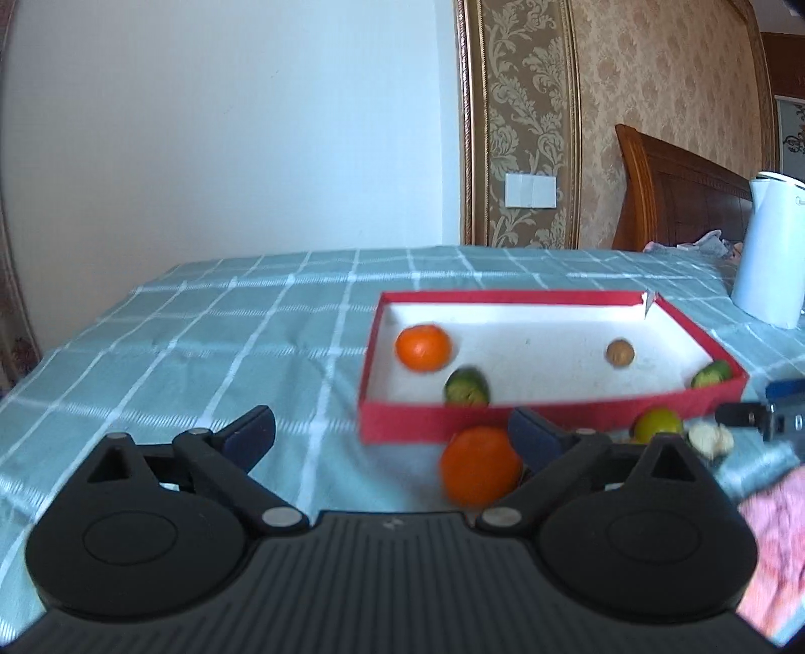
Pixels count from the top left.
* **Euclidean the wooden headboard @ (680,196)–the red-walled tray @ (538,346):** 128.0 centimetres
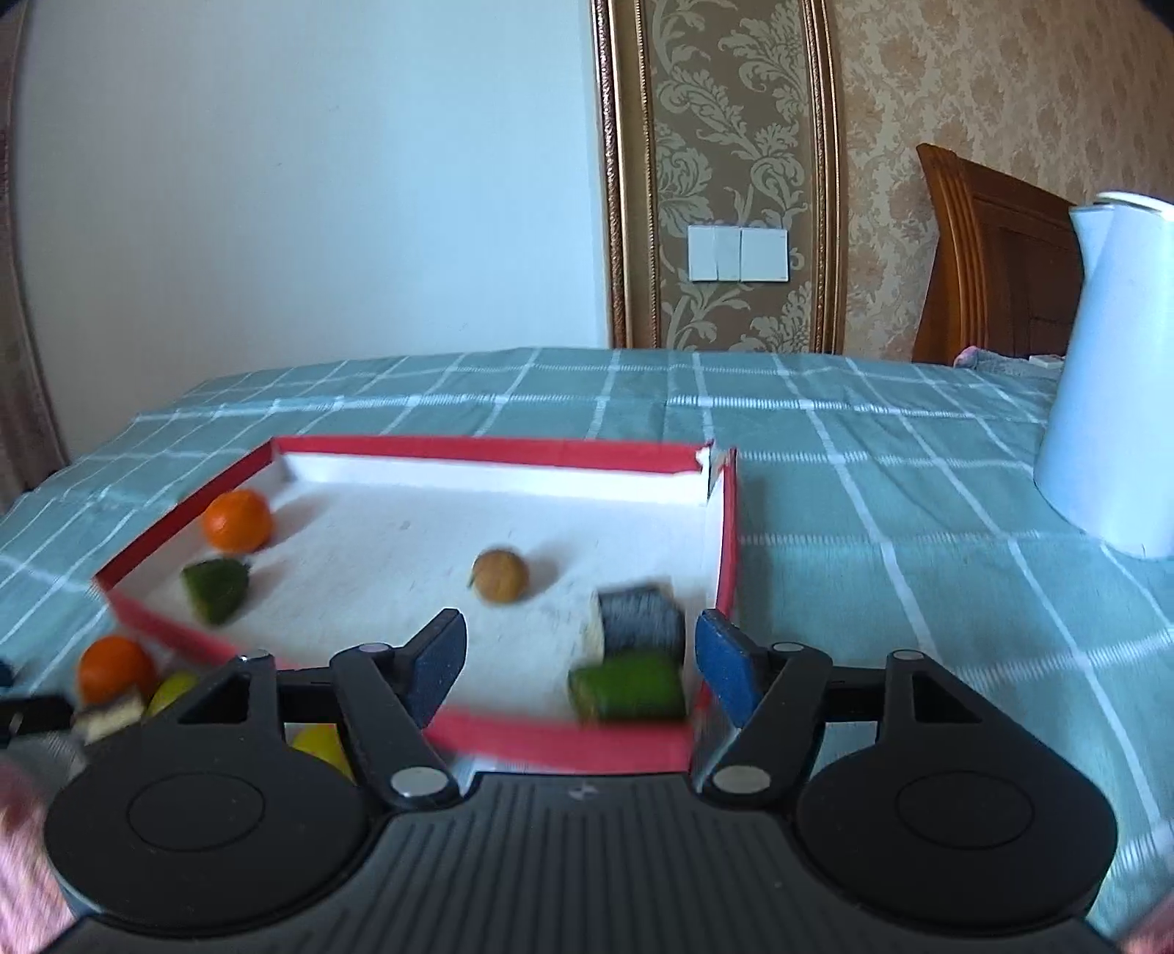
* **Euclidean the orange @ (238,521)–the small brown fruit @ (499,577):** 16.7 centimetres
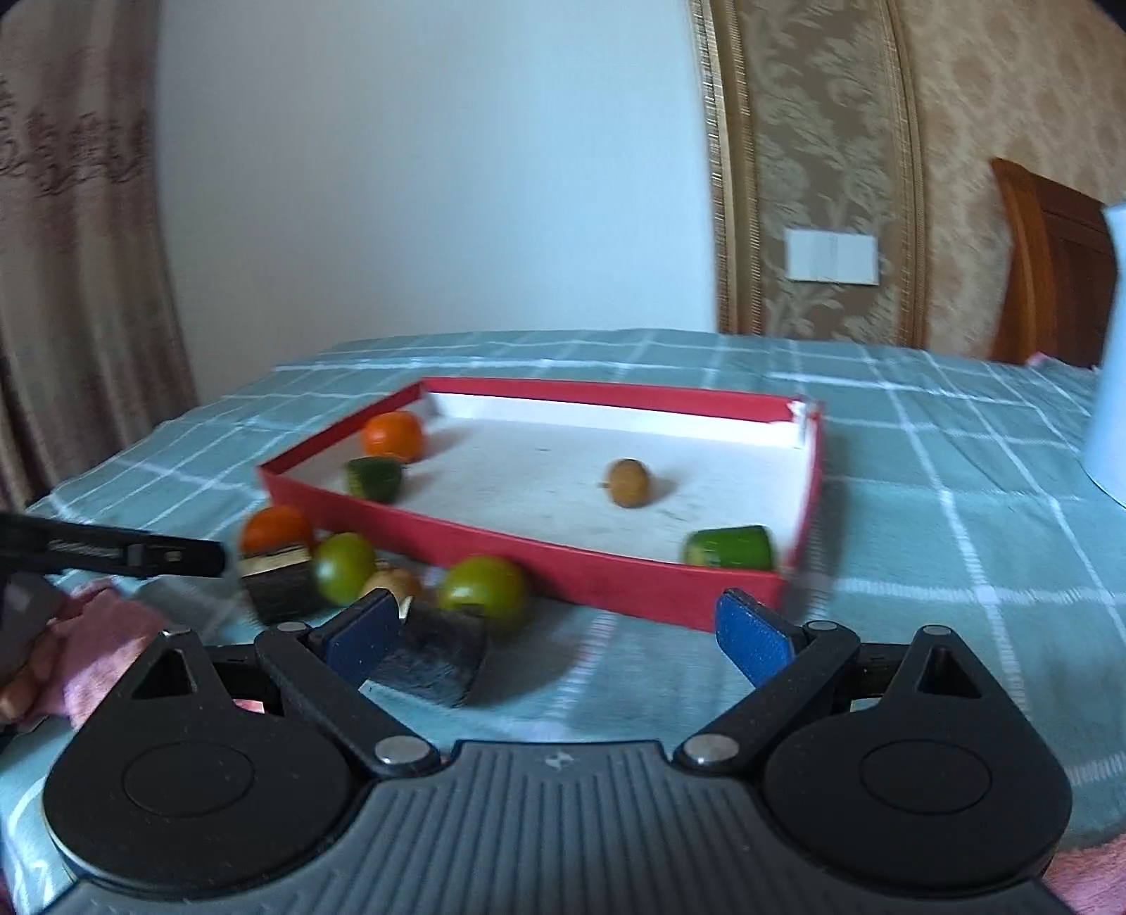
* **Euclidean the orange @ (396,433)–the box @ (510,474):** 8.8 centimetres
